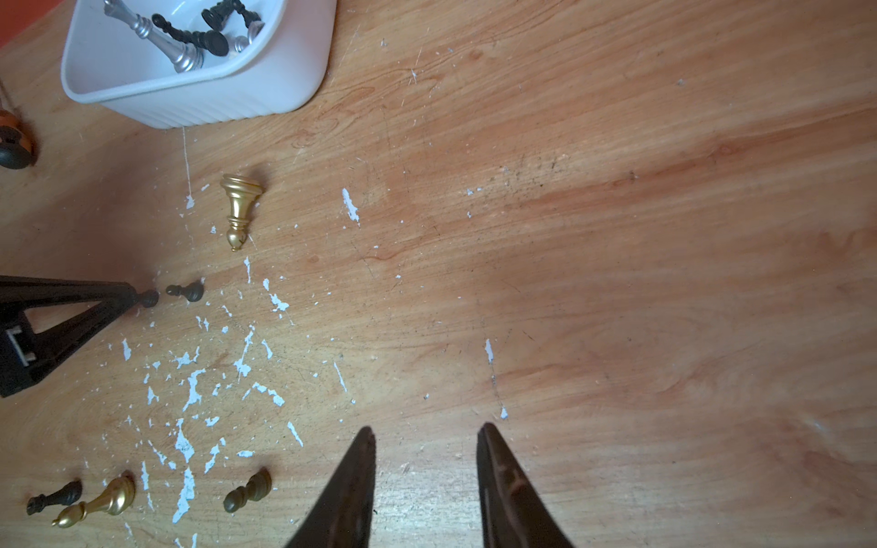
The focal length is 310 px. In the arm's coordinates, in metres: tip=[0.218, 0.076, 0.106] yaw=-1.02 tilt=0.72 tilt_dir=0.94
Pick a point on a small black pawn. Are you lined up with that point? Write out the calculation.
Small black pawn: pixel (193, 292)
Where the gripper would land if lowered vertically: (480, 389)
Error right in the image ≈ -0.240 m
Error up in the image ≈ 0.060 m
Image right, in the arm's axes = (cos(yaw), sin(yaw)) = (cos(-1.02), sin(-1.02)) = (0.523, -0.852)
Image up, in the arm's axes = (-sin(yaw), cos(yaw)) = (0.852, 0.523)
Move = error right · image right + error up · image up = -0.240 · (0.523, -0.852) + 0.060 · (0.852, 0.523) = (-0.074, 0.236) m
Goal = tip + move = (0.218, 0.076) + (-0.074, 0.236) = (0.144, 0.312) m
Length of the move = √((-0.074)² + 0.236²) = 0.247 m
Lined up (within 0.02 m)? 0.247 ≥ 0.02, so no
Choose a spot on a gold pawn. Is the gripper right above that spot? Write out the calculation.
Gold pawn: pixel (242, 187)
Where the gripper would land if lowered vertically: (480, 389)
Error right in the image ≈ -0.181 m
Error up in the image ≈ 0.133 m
Image right, in the arm's axes = (cos(yaw), sin(yaw)) = (cos(-1.02), sin(-1.02)) = (0.523, -0.852)
Image up, in the arm's axes = (-sin(yaw), cos(yaw)) = (0.852, 0.523)
Move = error right · image right + error up · image up = -0.181 · (0.523, -0.852) + 0.133 · (0.852, 0.523) = (0.019, 0.224) m
Goal = tip + move = (0.218, 0.076) + (0.019, 0.224) = (0.237, 0.300) m
Length of the move = √(0.019² + 0.224²) = 0.225 m
Lined up (within 0.02 m)? 0.225 ≥ 0.02, so no
